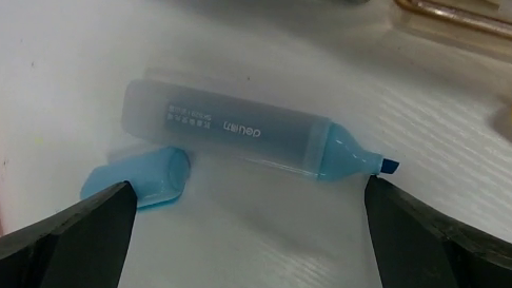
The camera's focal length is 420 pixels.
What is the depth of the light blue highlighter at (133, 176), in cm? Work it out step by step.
Physical size ≈ 2.1 cm
Edge pixels: (129, 158), (142, 209)
Apparent size = √((142 - 129)² + (209 - 158)²) = 53 px
Depth = focal length · physical size / apparent size = 420 · 2.1 / 53 = 16.6 cm
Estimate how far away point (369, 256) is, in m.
0.16
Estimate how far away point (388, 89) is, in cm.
14.7
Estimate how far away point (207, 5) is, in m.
0.16
